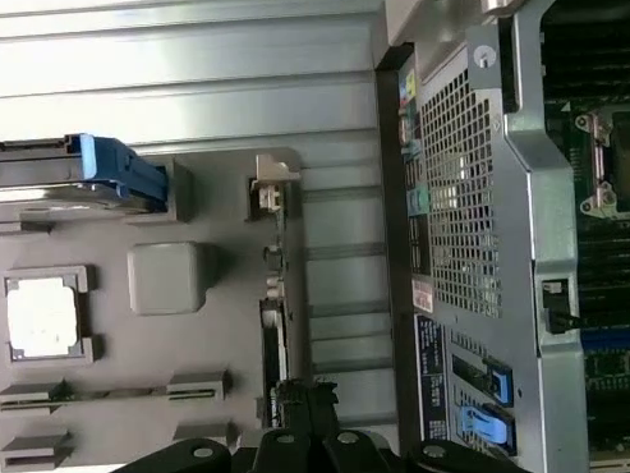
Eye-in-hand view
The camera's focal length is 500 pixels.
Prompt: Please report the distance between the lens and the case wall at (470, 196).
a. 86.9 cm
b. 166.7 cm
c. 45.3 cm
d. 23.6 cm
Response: d

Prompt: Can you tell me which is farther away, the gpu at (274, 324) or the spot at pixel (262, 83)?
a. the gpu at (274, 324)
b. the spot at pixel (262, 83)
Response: b

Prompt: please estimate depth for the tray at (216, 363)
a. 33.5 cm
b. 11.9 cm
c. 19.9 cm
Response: a

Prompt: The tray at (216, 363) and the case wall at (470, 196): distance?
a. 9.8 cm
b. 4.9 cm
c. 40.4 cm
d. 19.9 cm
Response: d

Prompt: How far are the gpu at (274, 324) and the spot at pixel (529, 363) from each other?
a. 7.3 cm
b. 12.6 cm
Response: b

